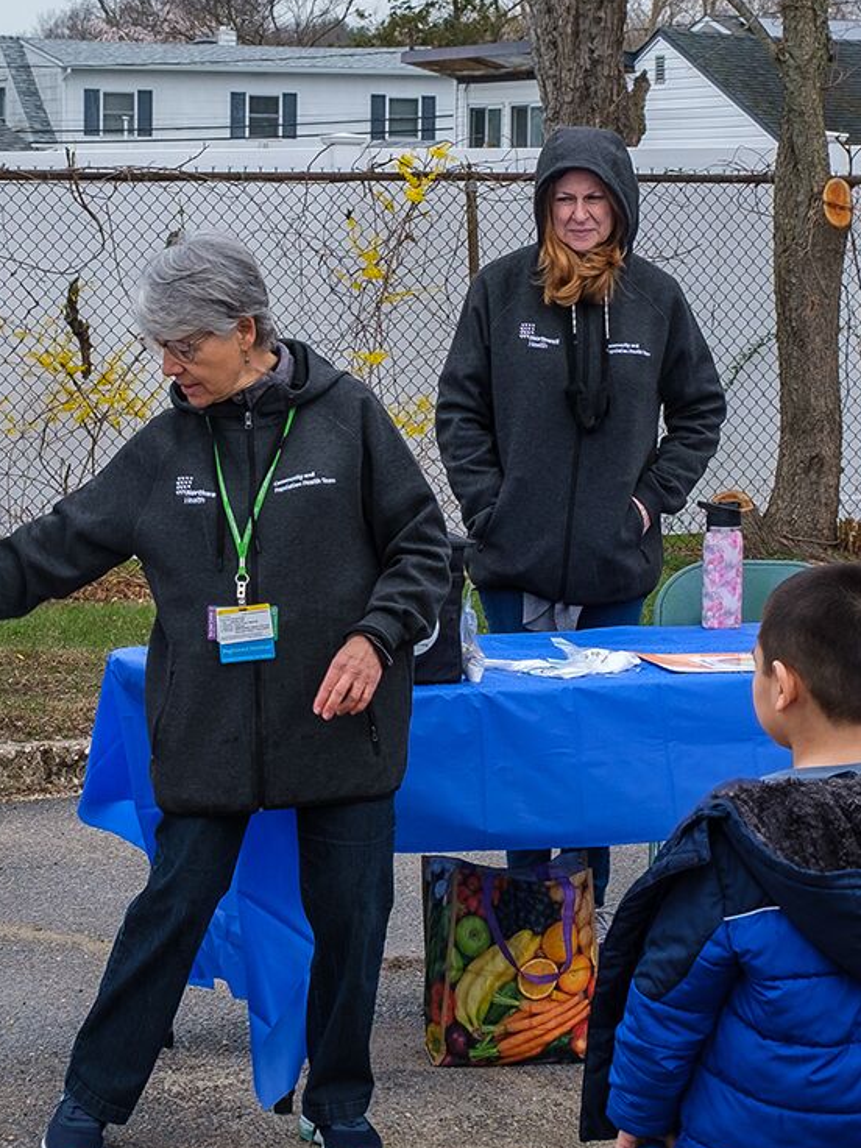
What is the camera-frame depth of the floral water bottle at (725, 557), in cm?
616.8
